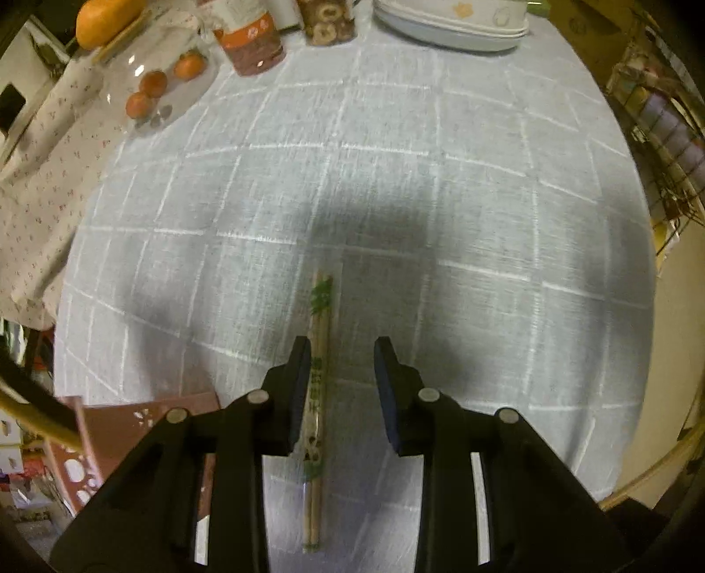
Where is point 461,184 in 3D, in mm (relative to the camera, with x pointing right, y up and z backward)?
(74, 57, -146)

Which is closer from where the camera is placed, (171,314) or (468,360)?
(468,360)

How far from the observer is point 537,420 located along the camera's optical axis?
0.109m

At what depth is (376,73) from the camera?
0.178 m

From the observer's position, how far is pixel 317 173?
0.163m

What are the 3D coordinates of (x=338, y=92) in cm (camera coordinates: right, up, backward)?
(-0.2, 14.7, -17.8)

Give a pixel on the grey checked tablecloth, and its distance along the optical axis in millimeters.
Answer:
(485, 221), 140 millimeters

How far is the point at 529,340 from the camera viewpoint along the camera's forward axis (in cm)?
12.1

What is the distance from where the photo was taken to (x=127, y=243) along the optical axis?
0.607 ft

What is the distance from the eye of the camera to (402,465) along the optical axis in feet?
0.389

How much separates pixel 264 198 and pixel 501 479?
0.182 m

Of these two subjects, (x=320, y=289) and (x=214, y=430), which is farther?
(x=320, y=289)

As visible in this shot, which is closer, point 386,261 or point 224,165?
point 386,261

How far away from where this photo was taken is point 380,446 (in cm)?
12.3

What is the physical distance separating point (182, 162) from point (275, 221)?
12.1cm

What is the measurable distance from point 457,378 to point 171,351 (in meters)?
0.180

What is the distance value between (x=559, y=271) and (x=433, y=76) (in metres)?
0.177

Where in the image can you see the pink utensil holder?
[116,432]

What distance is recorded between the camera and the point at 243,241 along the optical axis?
0.162m

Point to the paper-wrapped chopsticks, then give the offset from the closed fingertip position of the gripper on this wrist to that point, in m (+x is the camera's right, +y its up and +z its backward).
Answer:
[318,397], offset (-0.011, -0.028, -0.002)
